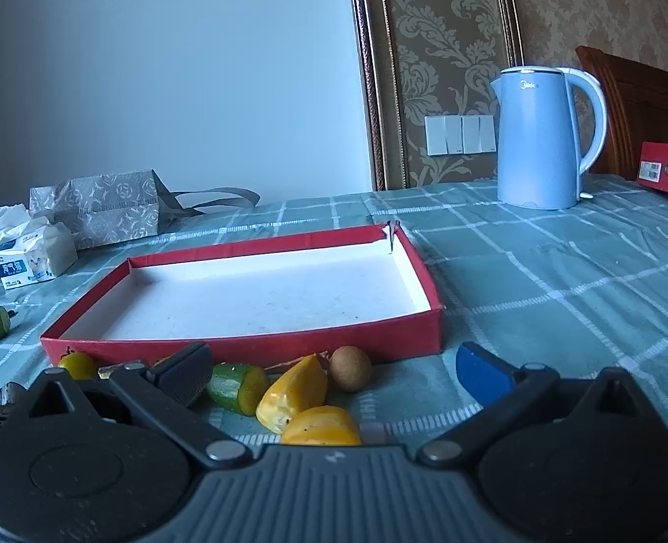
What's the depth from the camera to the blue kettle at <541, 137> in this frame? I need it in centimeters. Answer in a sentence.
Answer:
The camera is separated from the blue kettle at <541, 137> by 49.2 centimeters.
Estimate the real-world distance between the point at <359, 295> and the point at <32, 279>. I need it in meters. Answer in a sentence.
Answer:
The estimated distance from the point at <32, 279> to the point at <359, 295> is 0.522 meters.
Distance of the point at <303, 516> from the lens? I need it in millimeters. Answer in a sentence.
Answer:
The camera is separated from the point at <303, 516> by 43 millimeters.
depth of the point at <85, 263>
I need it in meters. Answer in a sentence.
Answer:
The camera is separated from the point at <85, 263> by 0.518 meters.
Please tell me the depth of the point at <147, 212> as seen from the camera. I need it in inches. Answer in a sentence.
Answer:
Seen from the camera, the point at <147, 212> lies at a depth of 22.9 inches.
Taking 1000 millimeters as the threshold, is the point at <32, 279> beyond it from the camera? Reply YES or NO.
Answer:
NO
